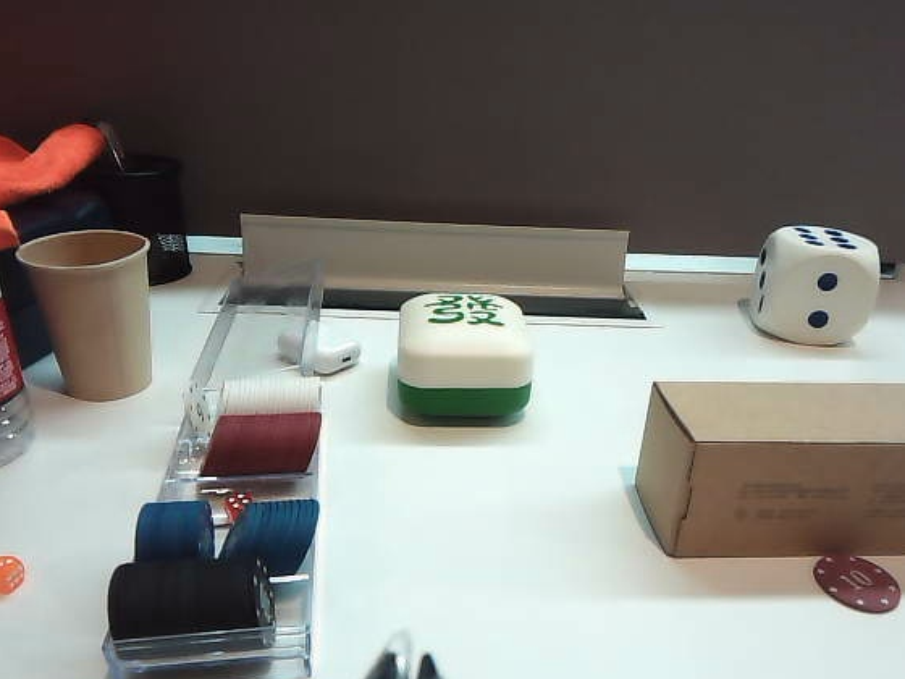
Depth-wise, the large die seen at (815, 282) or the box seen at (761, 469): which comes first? The box
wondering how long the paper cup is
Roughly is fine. 0.11 m
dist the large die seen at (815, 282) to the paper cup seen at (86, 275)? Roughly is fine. 0.53 m
